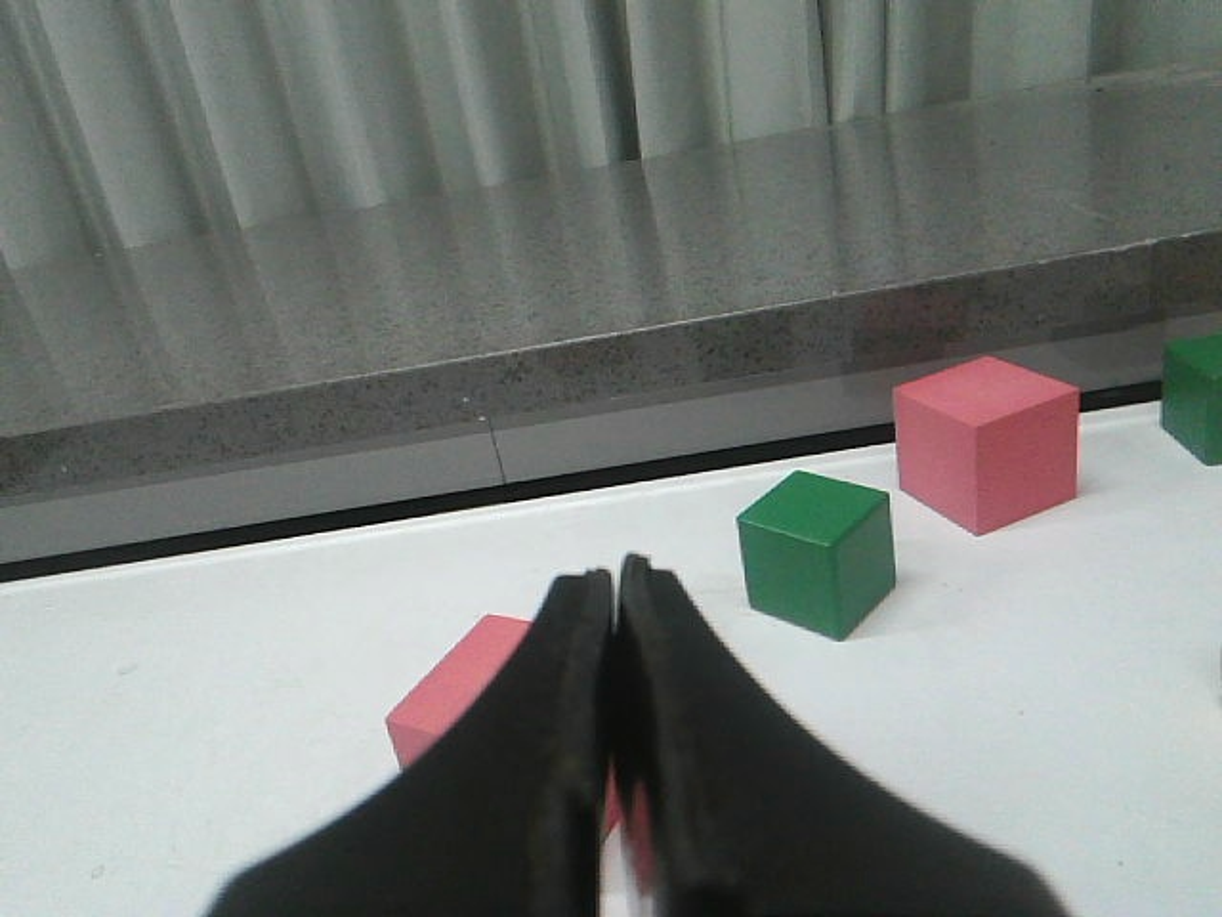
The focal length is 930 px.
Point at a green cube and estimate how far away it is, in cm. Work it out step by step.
Location: (816, 545)
Edge pixels: (739, 535), (894, 574)
Apparent span = √((894 - 739)² + (574 - 535)²) = 160 px
Real span ≈ 7.3 cm
Depth = focal length × real span / apparent span = 930 × 7.3 / 160 = 42.4 cm
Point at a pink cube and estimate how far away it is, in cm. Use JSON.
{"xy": [986, 428], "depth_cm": 43.3}
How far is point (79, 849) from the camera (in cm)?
37.4
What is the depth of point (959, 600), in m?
0.414
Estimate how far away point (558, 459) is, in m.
0.573
